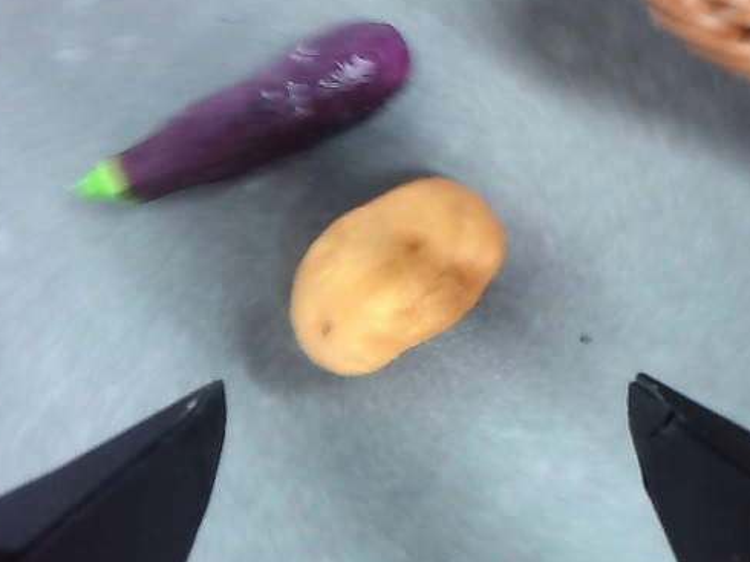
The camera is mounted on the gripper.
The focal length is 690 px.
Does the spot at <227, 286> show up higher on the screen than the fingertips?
Yes.
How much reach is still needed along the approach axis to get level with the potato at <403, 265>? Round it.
5 in.
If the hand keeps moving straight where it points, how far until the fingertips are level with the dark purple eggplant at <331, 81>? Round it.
8 in.
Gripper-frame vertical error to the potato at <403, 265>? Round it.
Down: 1 in.
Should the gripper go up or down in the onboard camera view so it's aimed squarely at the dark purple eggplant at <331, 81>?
Up.
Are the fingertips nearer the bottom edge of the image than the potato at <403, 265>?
Yes.
